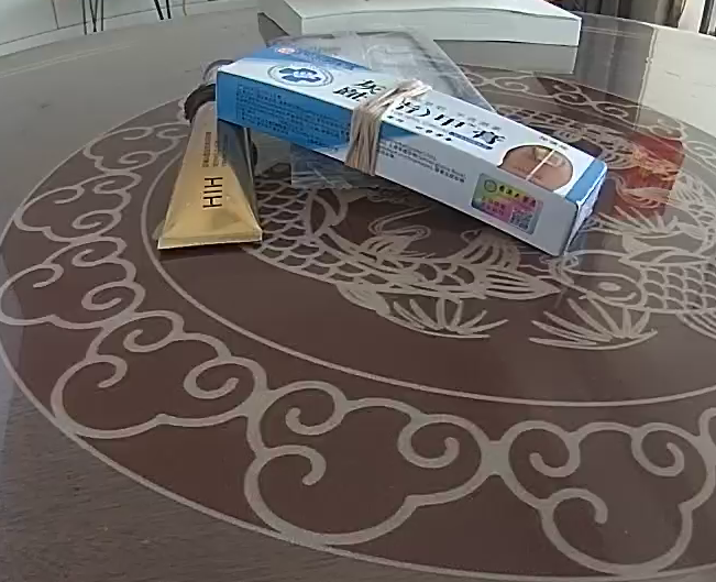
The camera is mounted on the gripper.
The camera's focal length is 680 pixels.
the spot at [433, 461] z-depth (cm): 14.8
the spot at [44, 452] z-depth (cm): 14.8
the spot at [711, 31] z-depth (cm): 214.6
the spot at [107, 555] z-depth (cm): 12.5
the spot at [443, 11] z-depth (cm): 43.9
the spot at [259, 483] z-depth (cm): 14.2
